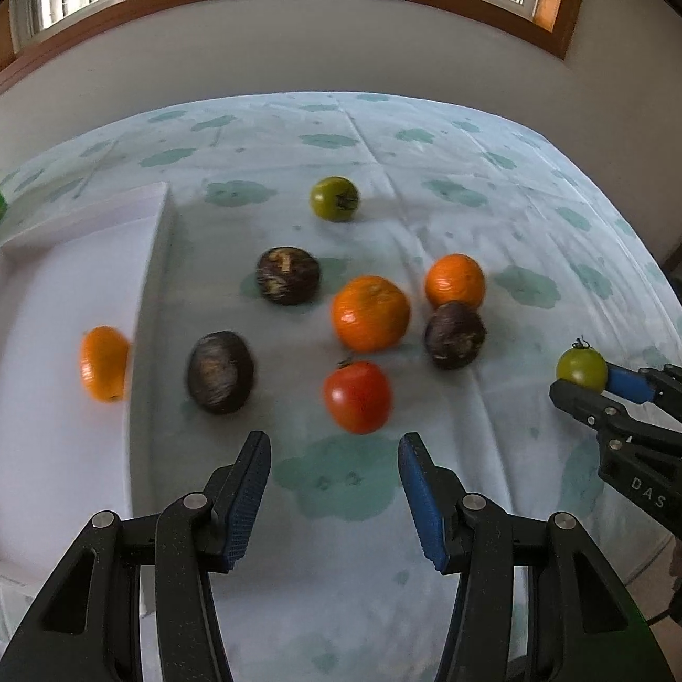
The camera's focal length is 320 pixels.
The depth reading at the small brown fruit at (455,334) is 165 millimetres.
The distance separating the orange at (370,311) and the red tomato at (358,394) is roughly 43 millimetres.
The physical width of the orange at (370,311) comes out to 41 millimetres.
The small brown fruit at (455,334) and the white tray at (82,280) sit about 267 millimetres from each other.
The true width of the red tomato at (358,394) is 30 millimetres.
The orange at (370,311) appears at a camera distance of 159 millimetres.
